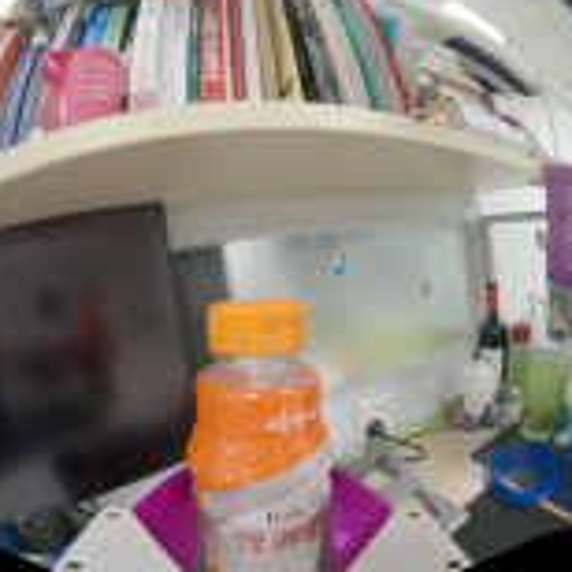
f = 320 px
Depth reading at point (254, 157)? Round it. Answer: 27 cm
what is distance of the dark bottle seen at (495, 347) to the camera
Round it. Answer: 57 cm
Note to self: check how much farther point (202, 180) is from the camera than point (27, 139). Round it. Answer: 11 cm
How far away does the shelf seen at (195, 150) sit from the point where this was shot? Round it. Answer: 22 cm
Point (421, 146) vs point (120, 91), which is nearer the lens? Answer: point (120, 91)
